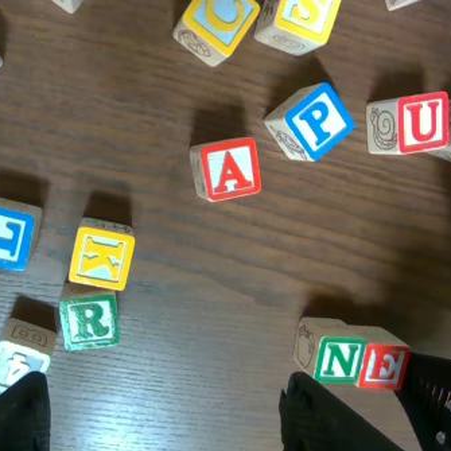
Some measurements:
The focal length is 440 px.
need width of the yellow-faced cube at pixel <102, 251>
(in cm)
~3.0 centimeters

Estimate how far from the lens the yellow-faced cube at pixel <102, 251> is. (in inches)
~8.9 inches

